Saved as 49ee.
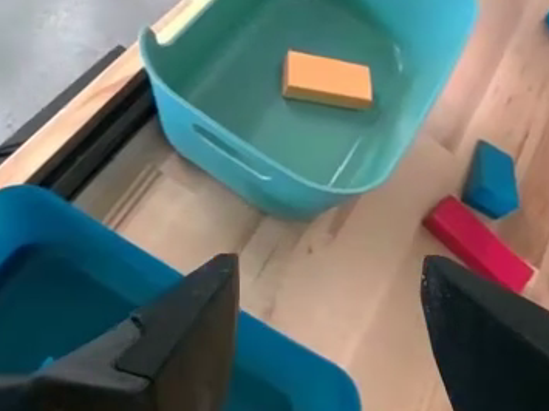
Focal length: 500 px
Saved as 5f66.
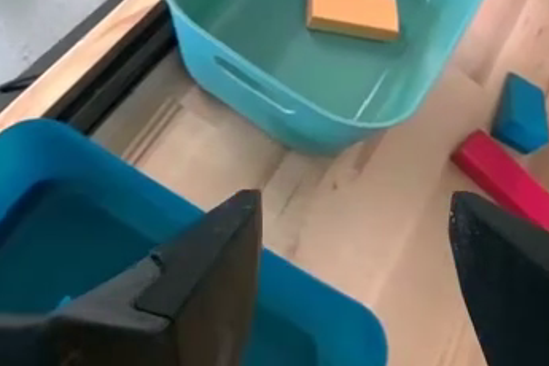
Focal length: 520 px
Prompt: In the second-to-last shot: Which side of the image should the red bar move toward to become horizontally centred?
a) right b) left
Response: b)

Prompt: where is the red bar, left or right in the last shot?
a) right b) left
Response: a)

